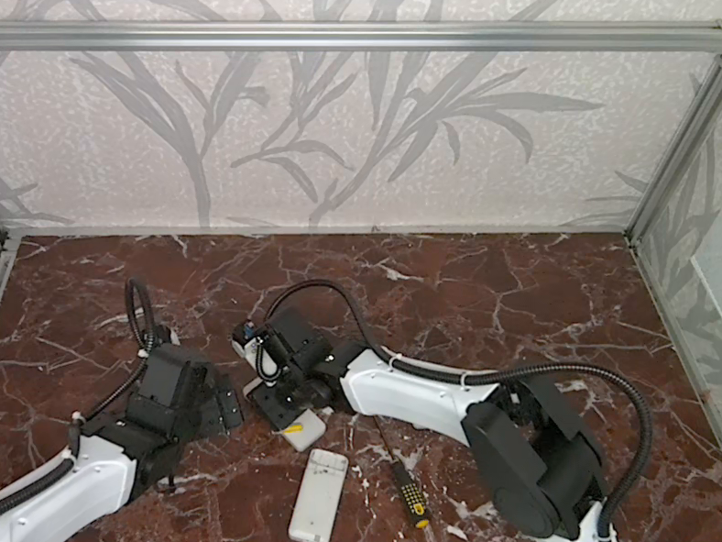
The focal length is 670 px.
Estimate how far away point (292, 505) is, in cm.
90.9
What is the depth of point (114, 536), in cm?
89.5
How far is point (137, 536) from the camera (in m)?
0.894
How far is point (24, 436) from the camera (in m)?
0.988
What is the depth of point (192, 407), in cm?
72.7
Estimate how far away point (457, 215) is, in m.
1.281
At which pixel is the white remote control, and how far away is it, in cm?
(321, 493), 91.9 cm
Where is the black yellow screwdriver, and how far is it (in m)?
(416, 502), 0.895 m
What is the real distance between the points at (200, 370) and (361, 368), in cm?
17.2
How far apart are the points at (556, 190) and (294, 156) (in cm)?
48.8
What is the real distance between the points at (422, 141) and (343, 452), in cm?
54.2
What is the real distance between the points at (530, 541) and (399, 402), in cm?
36.7
